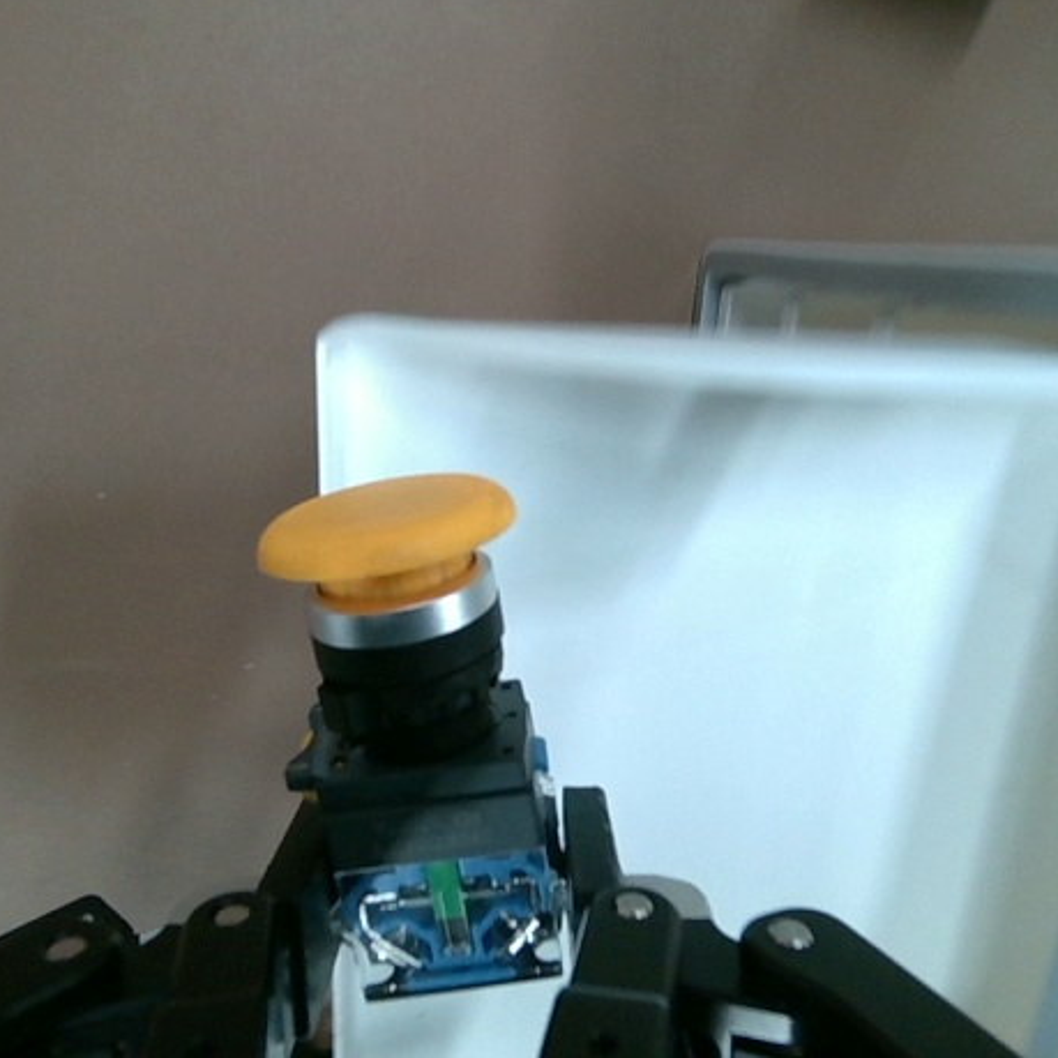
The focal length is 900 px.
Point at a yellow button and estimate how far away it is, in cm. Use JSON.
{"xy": [397, 540], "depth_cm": 12.8}
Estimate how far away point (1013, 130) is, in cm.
40.7
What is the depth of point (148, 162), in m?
0.37
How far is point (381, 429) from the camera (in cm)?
18.7
